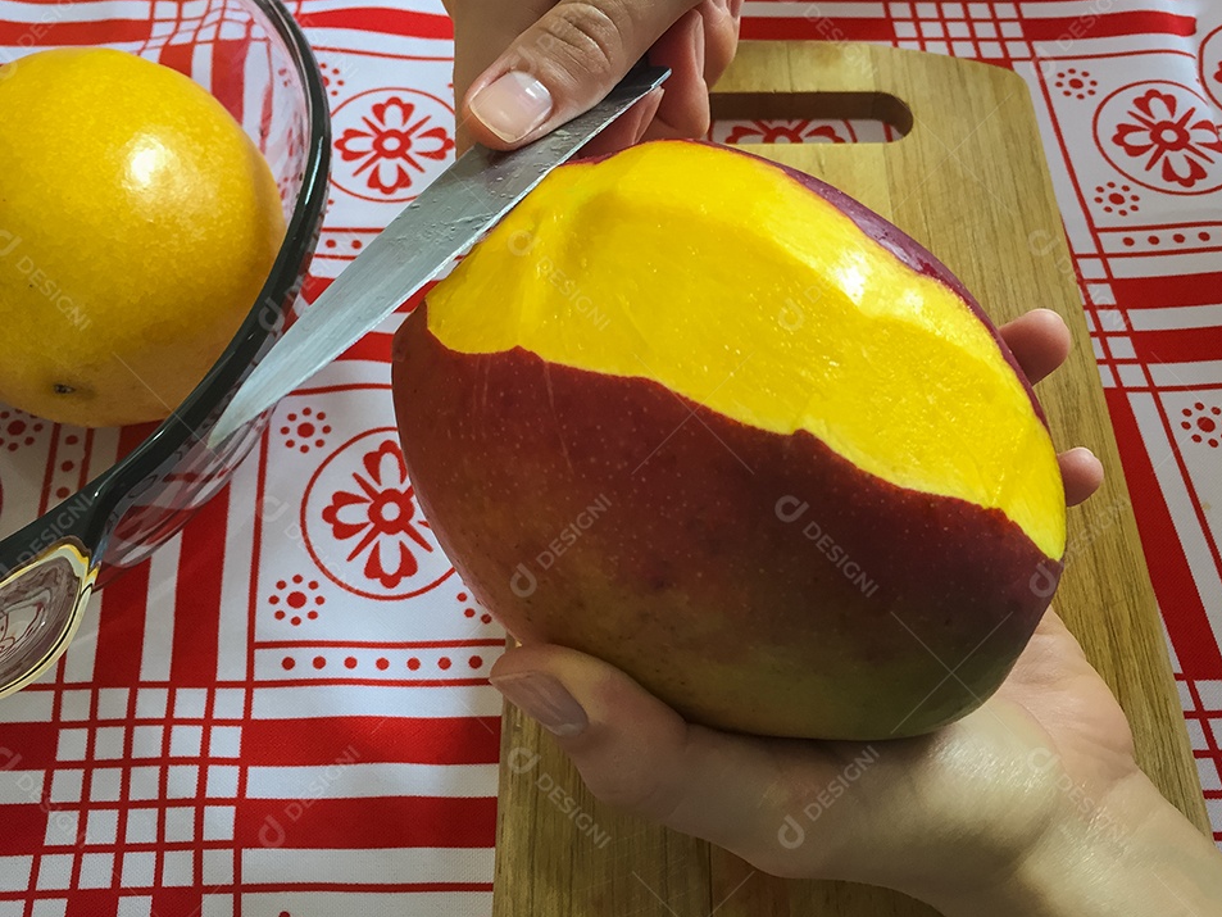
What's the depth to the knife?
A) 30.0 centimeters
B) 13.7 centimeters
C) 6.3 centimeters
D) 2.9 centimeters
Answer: A
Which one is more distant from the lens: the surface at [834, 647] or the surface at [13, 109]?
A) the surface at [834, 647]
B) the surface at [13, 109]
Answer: B
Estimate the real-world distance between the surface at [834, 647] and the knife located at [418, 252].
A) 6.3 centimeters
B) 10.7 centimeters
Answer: B
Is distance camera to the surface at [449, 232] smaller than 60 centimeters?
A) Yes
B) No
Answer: A
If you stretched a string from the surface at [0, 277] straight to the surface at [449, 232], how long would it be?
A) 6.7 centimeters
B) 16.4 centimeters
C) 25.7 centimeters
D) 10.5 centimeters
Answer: D
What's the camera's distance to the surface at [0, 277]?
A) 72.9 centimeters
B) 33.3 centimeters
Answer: B
